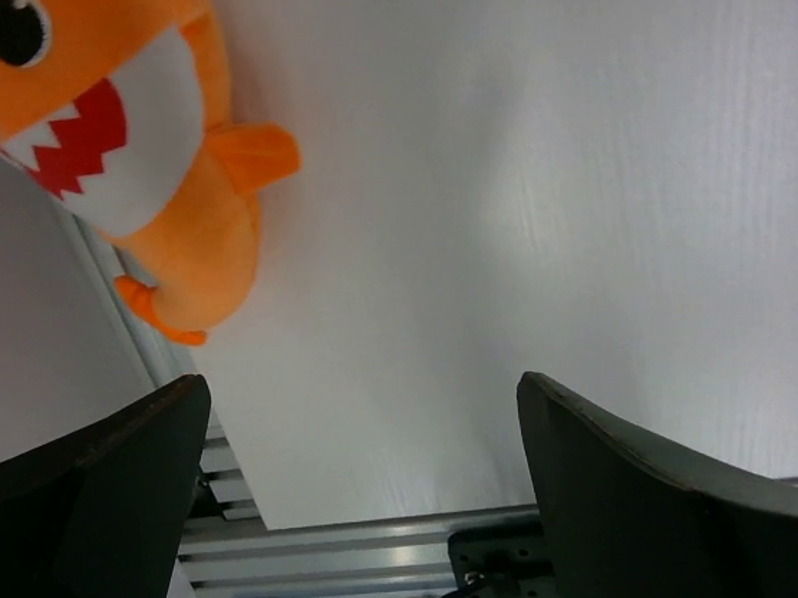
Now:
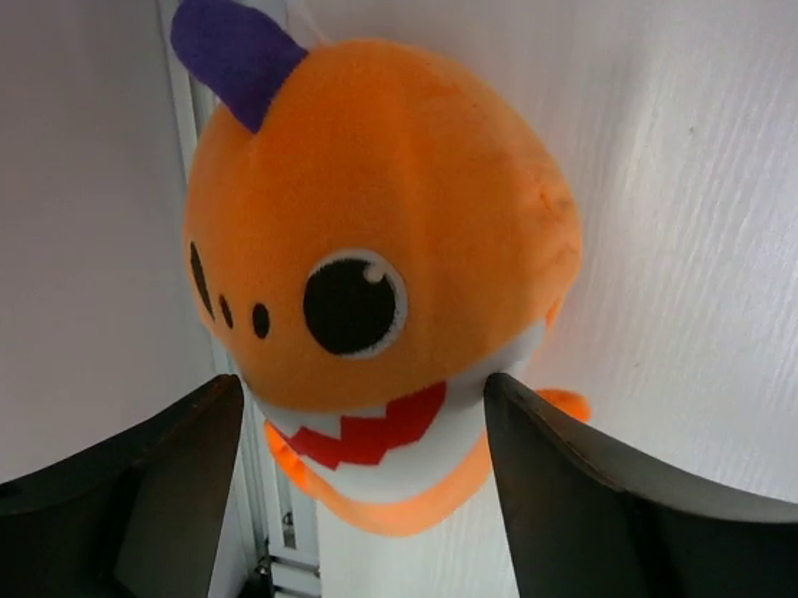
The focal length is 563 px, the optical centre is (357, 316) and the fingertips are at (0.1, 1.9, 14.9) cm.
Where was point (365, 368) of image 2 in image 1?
[40, 72]
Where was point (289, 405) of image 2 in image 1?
[17, 131]
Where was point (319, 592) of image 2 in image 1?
[236, 461]
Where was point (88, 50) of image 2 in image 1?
out of view
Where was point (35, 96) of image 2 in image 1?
out of view
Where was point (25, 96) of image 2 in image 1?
out of view
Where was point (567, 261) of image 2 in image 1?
out of view
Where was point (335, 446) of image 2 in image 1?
[62, 157]
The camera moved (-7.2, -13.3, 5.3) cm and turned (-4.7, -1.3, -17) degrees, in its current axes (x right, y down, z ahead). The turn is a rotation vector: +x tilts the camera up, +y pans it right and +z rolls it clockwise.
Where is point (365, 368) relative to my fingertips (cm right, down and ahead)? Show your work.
Same point in image 1: (40, 72)
Lens distortion: small
Without the rotation = (40, 72) rotated by (4.7, 1.3, 17) degrees = (137, -66)
Parallax in y = -66 - 368 = -434 px
Pixels from centre = -66 - 316 = -382 px
Depth = (focal length * move down - pixels from centre * move ahead) / parallax = (563 * (-13.3) - (-382) * 5.3) / (-434) = (-7487.9 - (-2024.6)) / (-434) = -5463.3 / (-434) = 12.6 cm
Right of the camera = (x - centre x) * depth / focal length = (365 - 357) * 12.6 / 563 = 0.2 cm
Down from the camera = (y - centre y) * depth / focal length = (368 - 316) * 12.6 / 563 = 1.2 cm
From the fingertips = (right, down, depth) - fingertips = (0.2, 1.2, 12.6) - (0.1, 1.9, 14.9) = (0.1, -0.7, -2.3) cm
If I closed now, would that point be between the fingertips? no
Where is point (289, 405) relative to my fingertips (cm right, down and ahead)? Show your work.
Same point in image 1: (17, 131)
Lens distortion: small
Without the rotation = (17, 131) rotated by (4.7, 1.3, 17) degrees = (99, -12)
Parallax in y = -12 - 405 = -417 px
Pixels from centre = -12 - 316 = -328 px
Depth = (focal length * move down - pixels from centre * move ahead) / parallax = (563 * (-13.3) - (-328) * 5.3) / (-417) = (-7487.9 - (-1738.4)) / (-417) = -5749.5 / (-417) = 13.8 cm
Right of the camera = (x - centre x) * depth / focal length = (289 - 357) * 13.8 / 563 = -1.7 cm
Down from the camera = (y - centre y) * depth / focal length = (405 - 316) * 13.8 / 563 = 2.2 cm
From the fingertips = (right, down, depth) - fingertips = (-1.7, 2.2, 13.8) - (0.1, 1.9, 14.9) = (-1.8, 0.3, -1.1) cm
If I closed now, would that point be between the fingertips? yes
